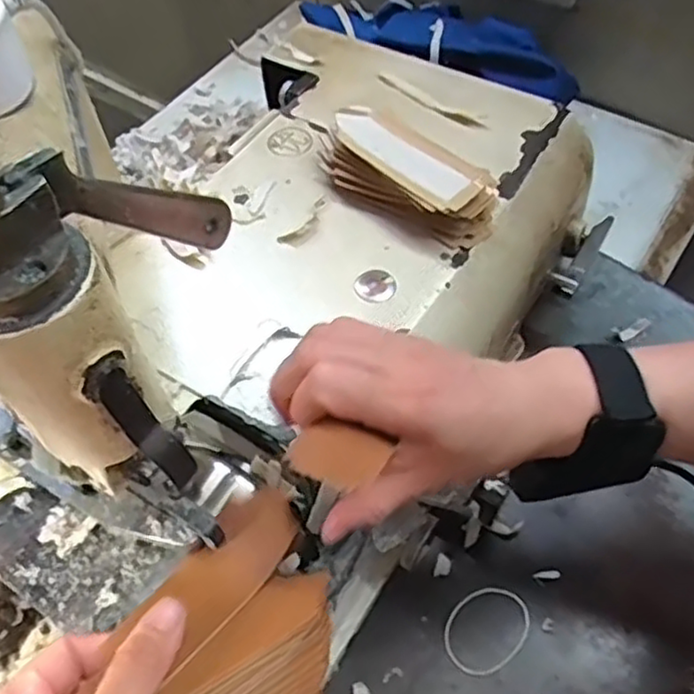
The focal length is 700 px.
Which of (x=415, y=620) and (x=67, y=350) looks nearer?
(x=67, y=350)

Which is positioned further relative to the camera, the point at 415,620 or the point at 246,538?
the point at 415,620

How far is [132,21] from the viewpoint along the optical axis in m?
0.981

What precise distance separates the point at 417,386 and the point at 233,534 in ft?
0.372

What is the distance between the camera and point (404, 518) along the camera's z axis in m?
0.367

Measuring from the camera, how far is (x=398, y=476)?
0.321m

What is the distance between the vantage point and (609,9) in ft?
2.039

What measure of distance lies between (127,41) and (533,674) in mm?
973

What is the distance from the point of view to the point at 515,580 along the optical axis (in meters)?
0.451

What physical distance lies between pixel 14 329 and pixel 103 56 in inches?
39.28

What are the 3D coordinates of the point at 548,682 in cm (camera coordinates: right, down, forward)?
(12.1, 20.1, 41.9)

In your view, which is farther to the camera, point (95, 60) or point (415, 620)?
point (95, 60)

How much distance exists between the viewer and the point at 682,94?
0.617 m

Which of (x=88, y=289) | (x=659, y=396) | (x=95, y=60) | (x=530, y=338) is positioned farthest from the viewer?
(x=95, y=60)

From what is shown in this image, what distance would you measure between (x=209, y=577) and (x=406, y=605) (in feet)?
0.567

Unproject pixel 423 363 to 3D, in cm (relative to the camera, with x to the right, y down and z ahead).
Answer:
(3.4, 0.7, 31.5)

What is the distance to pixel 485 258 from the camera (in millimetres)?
433

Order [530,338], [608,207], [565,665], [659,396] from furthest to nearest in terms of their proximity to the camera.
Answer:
1. [608,207]
2. [530,338]
3. [565,665]
4. [659,396]

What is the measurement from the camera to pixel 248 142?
0.489 metres

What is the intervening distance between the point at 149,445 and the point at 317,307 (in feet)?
0.572

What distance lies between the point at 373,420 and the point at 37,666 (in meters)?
0.163

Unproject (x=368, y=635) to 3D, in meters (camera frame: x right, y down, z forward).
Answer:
(0.013, 0.179, 0.434)

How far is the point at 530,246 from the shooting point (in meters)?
0.468
